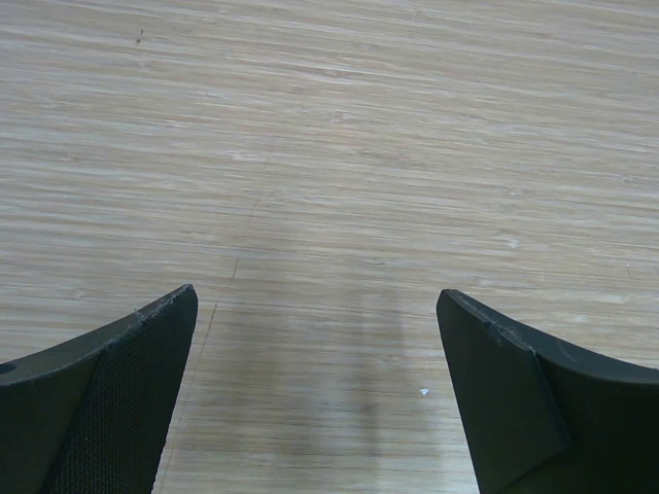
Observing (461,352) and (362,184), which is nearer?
(461,352)

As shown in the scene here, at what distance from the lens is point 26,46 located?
0.24 meters

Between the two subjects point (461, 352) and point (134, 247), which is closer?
point (461, 352)

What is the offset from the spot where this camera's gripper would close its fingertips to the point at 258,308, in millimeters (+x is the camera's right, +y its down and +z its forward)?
(-31, 10, 43)

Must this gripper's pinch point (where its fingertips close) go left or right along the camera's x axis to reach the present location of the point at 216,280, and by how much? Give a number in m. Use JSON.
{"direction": "left", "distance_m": 0.052}

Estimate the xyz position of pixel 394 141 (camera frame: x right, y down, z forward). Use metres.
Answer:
(0.038, -0.064, 0.240)

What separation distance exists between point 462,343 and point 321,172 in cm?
13.1

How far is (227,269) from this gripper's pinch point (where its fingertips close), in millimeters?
69

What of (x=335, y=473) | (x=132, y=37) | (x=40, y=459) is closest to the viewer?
(x=40, y=459)

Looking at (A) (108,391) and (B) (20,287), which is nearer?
(A) (108,391)

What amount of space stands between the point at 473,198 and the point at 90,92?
9.01 inches

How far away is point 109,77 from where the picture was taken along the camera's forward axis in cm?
23.6

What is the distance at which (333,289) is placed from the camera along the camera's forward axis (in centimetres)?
20.0

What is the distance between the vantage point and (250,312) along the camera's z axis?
0.19m

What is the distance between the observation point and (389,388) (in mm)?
185

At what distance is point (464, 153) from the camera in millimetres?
243

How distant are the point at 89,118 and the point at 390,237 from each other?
0.591 ft

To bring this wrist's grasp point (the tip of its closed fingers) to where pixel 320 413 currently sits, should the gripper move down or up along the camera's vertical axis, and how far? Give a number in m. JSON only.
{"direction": "down", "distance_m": 0.054}

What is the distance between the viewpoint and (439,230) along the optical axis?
22.0cm

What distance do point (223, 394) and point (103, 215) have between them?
0.11 metres

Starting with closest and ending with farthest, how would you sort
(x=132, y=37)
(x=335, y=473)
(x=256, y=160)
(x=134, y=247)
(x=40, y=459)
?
(x=40, y=459) → (x=335, y=473) → (x=134, y=247) → (x=256, y=160) → (x=132, y=37)

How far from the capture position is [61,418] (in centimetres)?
7.3

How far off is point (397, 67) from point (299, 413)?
21.8 centimetres

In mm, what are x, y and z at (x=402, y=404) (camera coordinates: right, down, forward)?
(32, 71, 183)

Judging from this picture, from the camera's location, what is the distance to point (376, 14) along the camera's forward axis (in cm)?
28.2

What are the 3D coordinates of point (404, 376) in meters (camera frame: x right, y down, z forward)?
(0.034, 0.059, 0.188)
